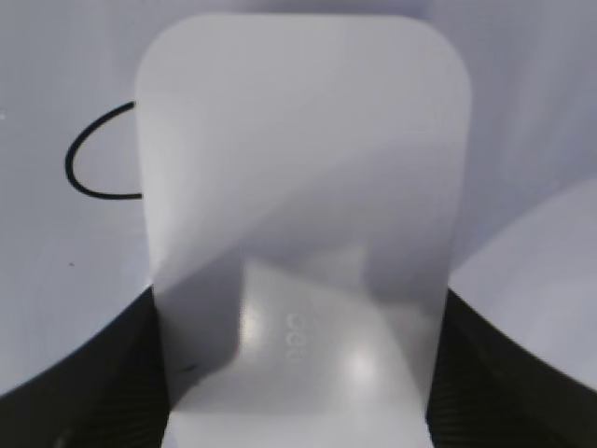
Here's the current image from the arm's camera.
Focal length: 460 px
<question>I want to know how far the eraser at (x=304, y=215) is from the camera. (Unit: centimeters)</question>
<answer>Close to 9.3 centimeters.</answer>
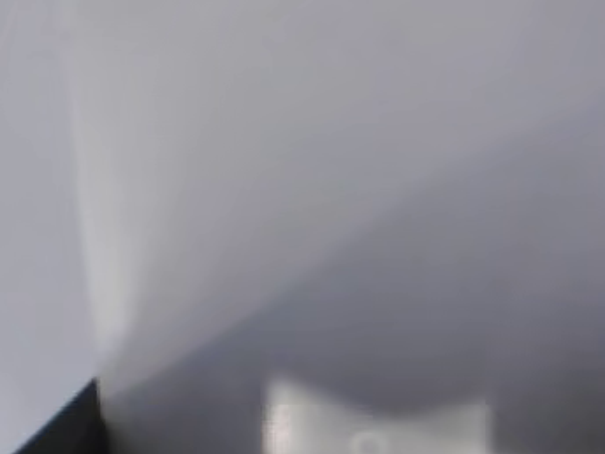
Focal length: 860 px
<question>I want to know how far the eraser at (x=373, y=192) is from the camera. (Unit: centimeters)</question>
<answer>Close to 9.1 centimeters.</answer>
